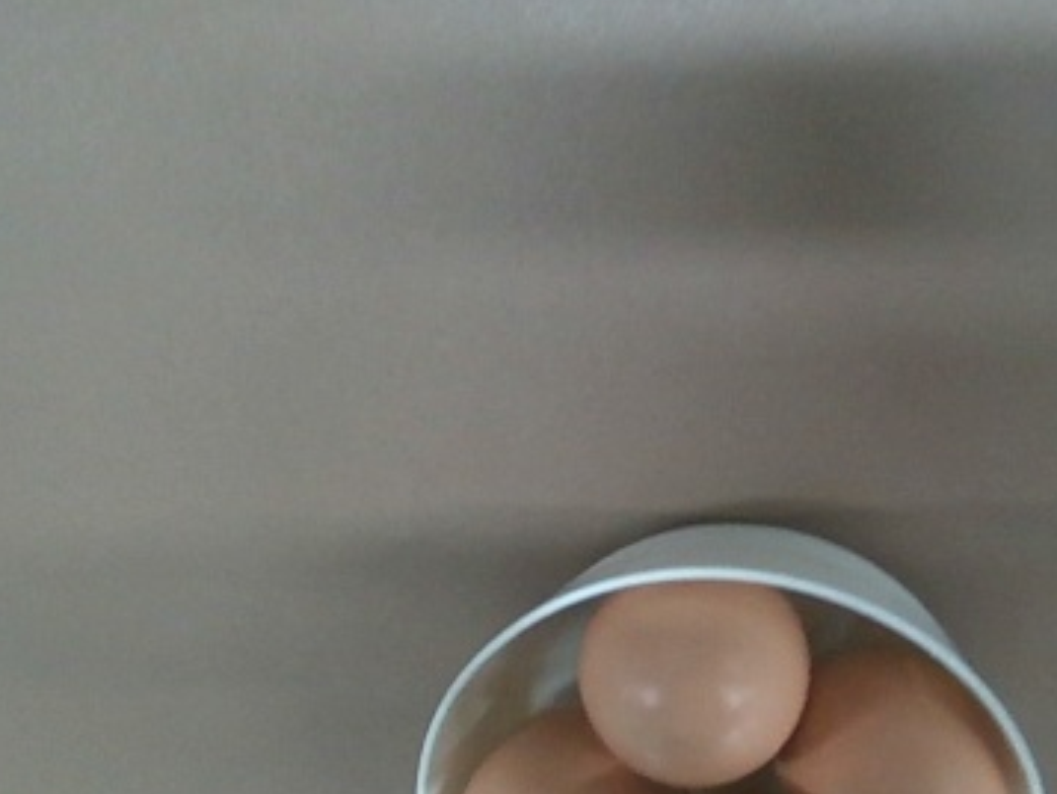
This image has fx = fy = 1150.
Which half of a non-mirrored copy of this photo contains the eggs at pixel [697, 676], left or right?
A) right B) left
A
If the robot shifts sideways to the camera's left, does it go toward or away from the bowl at pixel [726, 543]?
A) away from B) toward
A
